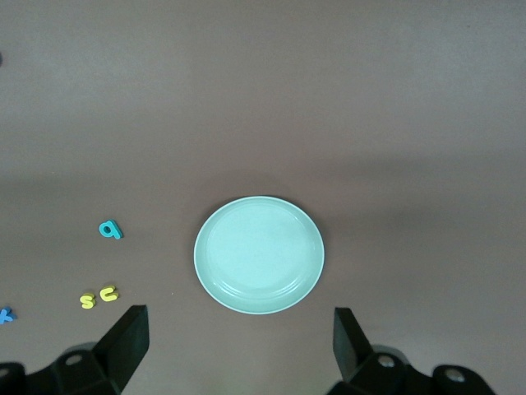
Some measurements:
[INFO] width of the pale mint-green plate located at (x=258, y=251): 19.7 centimeters
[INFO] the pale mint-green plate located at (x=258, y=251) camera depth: 50.2 centimeters
